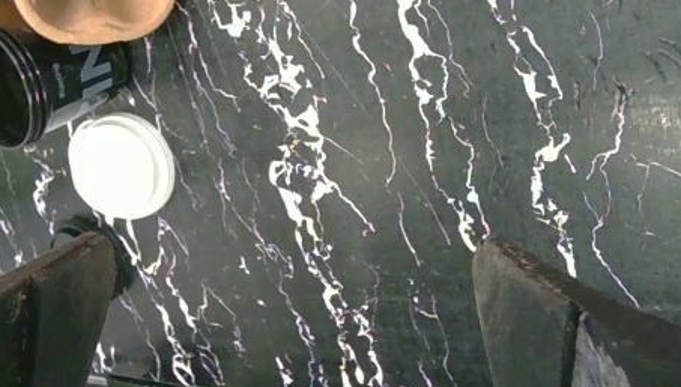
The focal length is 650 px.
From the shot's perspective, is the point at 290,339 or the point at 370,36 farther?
the point at 290,339

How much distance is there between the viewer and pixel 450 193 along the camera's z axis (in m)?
0.41

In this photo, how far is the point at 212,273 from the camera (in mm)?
562

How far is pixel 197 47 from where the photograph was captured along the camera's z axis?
47.4 centimetres

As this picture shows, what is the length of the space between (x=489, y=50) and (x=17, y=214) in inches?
21.84

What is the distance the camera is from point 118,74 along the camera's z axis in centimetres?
50.2

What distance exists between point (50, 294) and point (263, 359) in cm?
47.3

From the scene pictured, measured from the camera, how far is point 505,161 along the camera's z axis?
387 mm

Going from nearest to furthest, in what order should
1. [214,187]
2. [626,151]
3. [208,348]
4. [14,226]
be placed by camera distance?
[626,151], [214,187], [208,348], [14,226]

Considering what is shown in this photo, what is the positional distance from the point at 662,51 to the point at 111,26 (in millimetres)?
339

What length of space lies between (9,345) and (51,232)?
2.055 feet

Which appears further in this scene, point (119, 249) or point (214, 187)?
point (119, 249)

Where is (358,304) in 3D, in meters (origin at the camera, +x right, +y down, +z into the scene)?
(0.013, 0.082, 0.490)

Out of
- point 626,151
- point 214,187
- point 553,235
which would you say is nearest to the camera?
point 626,151

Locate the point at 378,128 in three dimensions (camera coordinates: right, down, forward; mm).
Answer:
(24, -42, 423)

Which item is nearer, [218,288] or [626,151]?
[626,151]

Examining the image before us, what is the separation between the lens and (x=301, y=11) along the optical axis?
1.371 ft

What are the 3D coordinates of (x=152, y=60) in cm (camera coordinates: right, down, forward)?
(-14.8, -10.4, 50.4)

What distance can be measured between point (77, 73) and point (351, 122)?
0.20 m

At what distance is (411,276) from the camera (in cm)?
45.4

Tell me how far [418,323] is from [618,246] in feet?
0.50

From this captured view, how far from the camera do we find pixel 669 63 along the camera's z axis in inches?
12.71

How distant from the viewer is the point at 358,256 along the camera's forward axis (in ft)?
1.55
